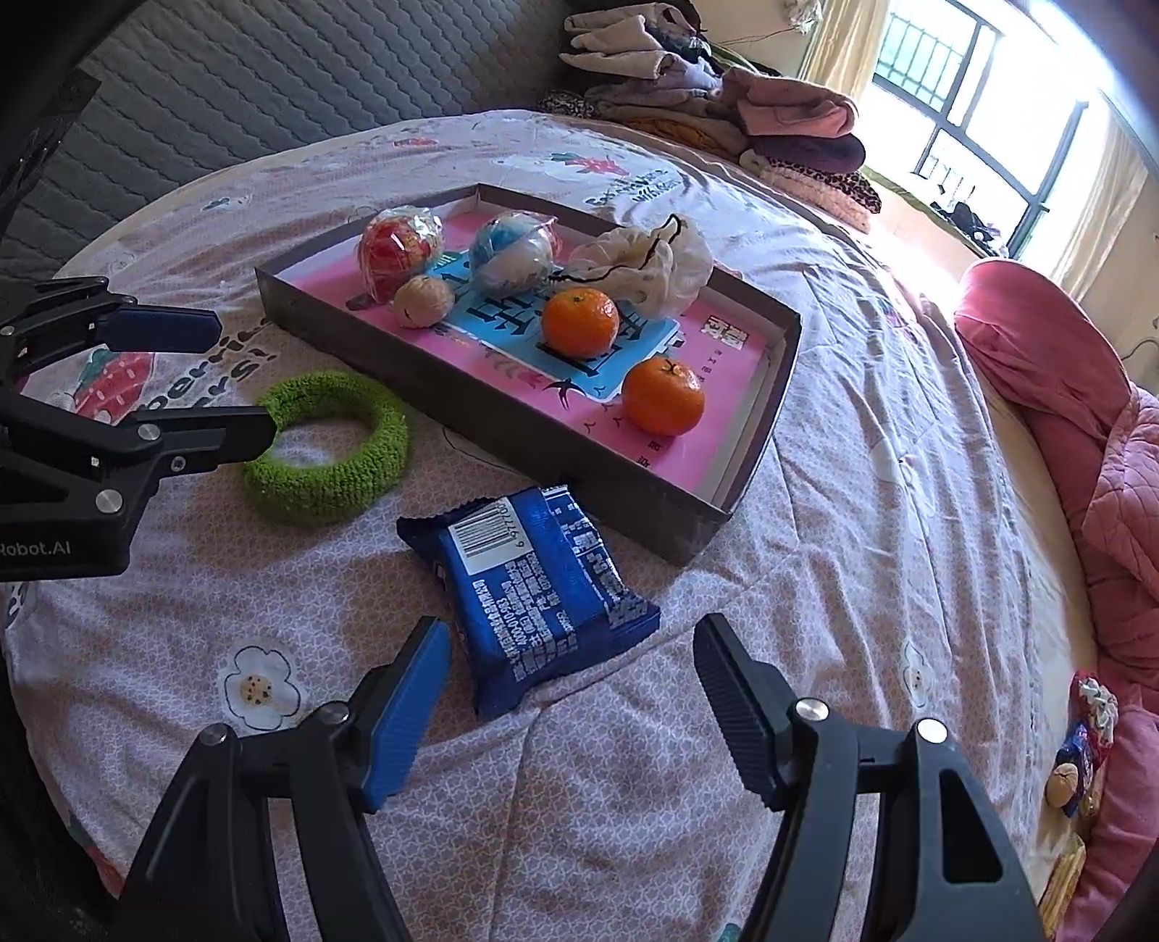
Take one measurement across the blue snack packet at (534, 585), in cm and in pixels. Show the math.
Physical span ≈ 6.0 cm
Edge pixels: (497, 499), (572, 672)
Apparent span = √((572 − 497)² + (672 − 499)²) = 189 px
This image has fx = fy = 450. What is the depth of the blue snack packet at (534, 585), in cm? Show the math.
Depth = focal length × physical span / apparent span = 450 × 6.0 / 189 = 14.3 cm
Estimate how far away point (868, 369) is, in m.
0.311
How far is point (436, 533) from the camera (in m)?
0.133
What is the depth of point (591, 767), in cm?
12.1
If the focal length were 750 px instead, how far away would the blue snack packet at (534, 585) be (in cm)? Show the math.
Depth = focal length × physical span / apparent span = 750 × 6.0 / 189 = 23.8 cm
